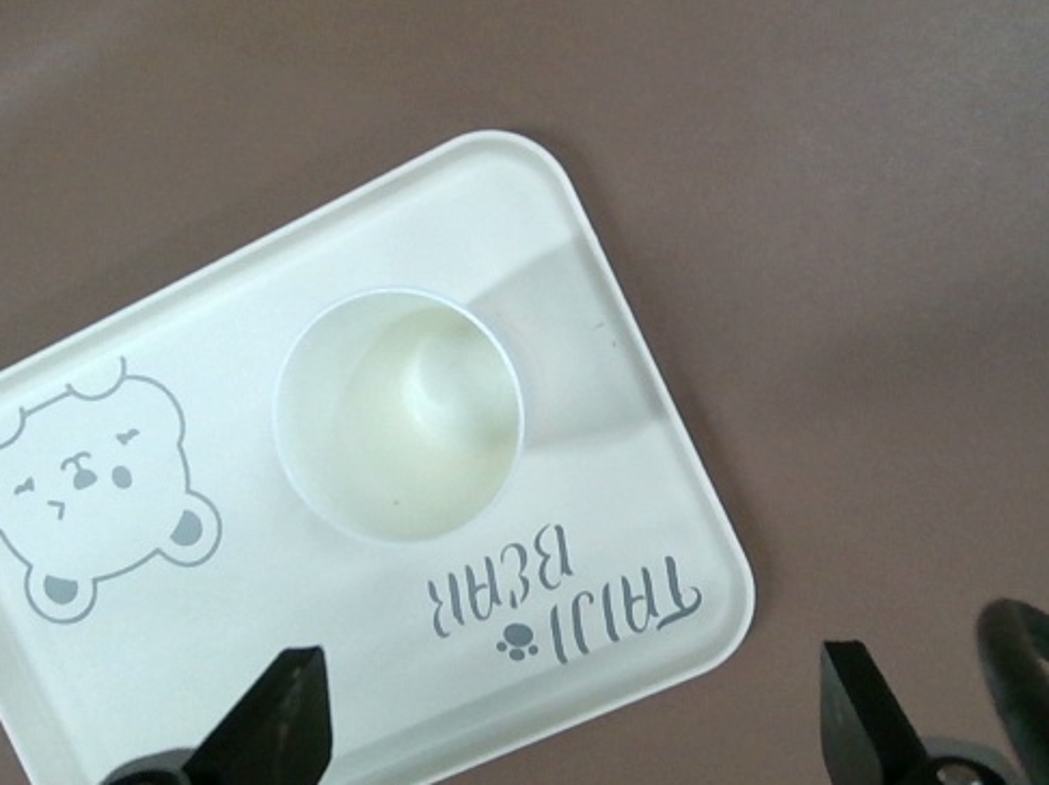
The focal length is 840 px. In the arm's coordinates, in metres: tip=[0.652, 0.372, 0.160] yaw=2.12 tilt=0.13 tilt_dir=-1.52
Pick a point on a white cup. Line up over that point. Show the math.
White cup: at (400, 397)
Going straight down, the gripper lands at: (645, 485)
Error right in the image ~ -0.097 m
Error up in the image ~ 0.035 m
Image right, in the arm's axes = (cos(yaw), sin(yaw)) = (cos(2.12), sin(2.12)) = (-0.522, 0.853)
Image up, in the arm's axes = (-sin(yaw), cos(yaw)) = (-0.853, -0.522)
Move = error right * image right + error up * image up = -0.097 * (-0.522, 0.853) + 0.035 * (-0.853, -0.522) = (0.021, -0.101) m
Goal = tip + move = (0.652, 0.372) + (0.021, -0.101) = (0.673, 0.271) m
Distance to move = sqrt(0.021**2 + (-0.101)**2) = 0.103 m
Lined up already (within 0.02 m)? 0.103 >= 0.02, so no
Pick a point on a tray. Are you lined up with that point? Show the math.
Tray: at (132, 553)
Going straight down, the gripper lands at: (645, 485)
Error right in the image ~ -0.215 m
Error up in the image ~ -0.030 m
Image right, in the arm's axes = (cos(yaw), sin(yaw)) = (cos(2.12), sin(2.12)) = (-0.522, 0.853)
Image up, in the arm's axes = (-sin(yaw), cos(yaw)) = (-0.853, -0.522)
Move = error right * image right + error up * image up = -0.215 * (-0.522, 0.853) + (-0.030) * (-0.853, -0.522) = (0.138, -0.168) m
Goal = tip + move = (0.652, 0.372) + (0.138, -0.168) = (0.790, 0.204) m
Distance to move = sqrt(0.138**2 + (-0.168)**2) = 0.217 m
Lined up (within 0.02 m)? 0.217 >= 0.02, so no
